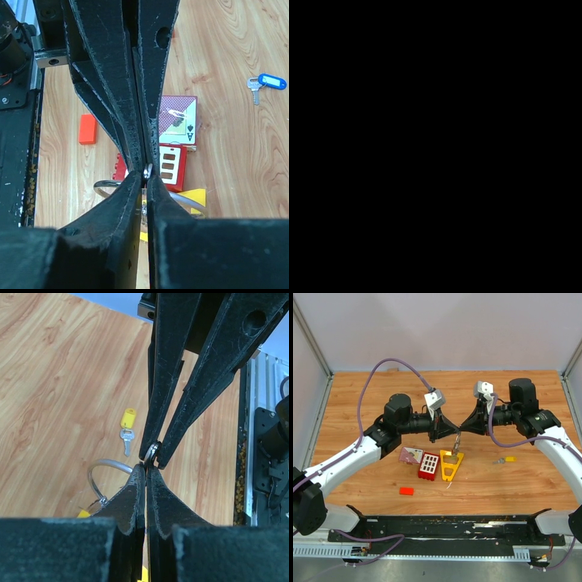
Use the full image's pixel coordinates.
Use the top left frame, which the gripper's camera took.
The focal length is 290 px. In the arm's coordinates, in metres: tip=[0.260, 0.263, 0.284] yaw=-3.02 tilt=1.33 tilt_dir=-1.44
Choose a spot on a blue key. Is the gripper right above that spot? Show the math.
Blue key: at (266, 84)
Spot straight below the gripper: (160, 243)
Gap right in the picture ≈ 0.181 m
Gap up in the picture ≈ 0.254 m
Picture right, in the arm's axes = (cos(yaw), sin(yaw)) = (cos(-3.02), sin(-3.02)) = (-0.993, -0.121)
Picture up, in the arm's axes = (-sin(yaw), cos(yaw)) = (0.121, -0.993)
Move = gap right × picture right + gap up × picture up = 0.181 × (-0.993, -0.121) + 0.254 × (0.121, -0.993) = (-0.149, -0.274) m
New position = tip + move = (0.260, 0.263) + (-0.149, -0.274) = (0.111, -0.011) m
Length of the move = √((-0.149)² + (-0.274)²) = 0.312 m
Lined up (within 0.02 m)? 0.312 ≥ 0.02, so no
